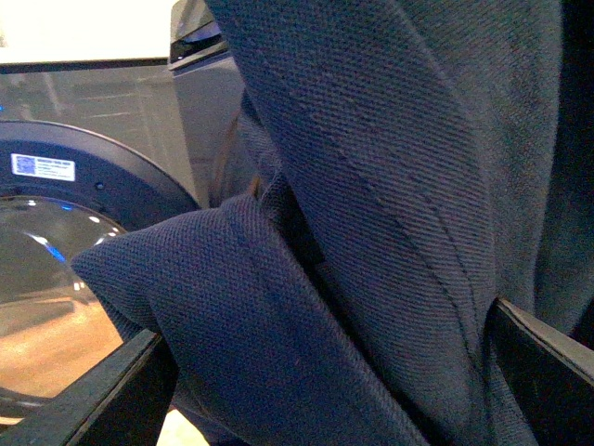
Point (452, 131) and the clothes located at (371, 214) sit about 2 centimetres from each other.
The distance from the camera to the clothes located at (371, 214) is 7 centimetres.
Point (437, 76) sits 7 centimetres from the camera.
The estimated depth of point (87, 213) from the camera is 47 centimetres.
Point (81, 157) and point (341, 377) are 48 centimetres apart.
